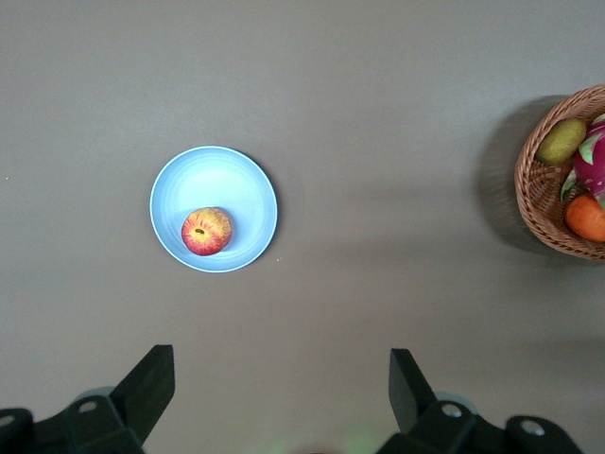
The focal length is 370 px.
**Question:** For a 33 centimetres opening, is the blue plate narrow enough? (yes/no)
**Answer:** Yes

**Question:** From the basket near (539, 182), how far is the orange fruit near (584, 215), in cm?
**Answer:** 8.0 centimetres

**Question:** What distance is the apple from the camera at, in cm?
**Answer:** 53.8 centimetres

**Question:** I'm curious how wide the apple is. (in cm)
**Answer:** 7.3 centimetres

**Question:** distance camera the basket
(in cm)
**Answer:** 57.5 centimetres

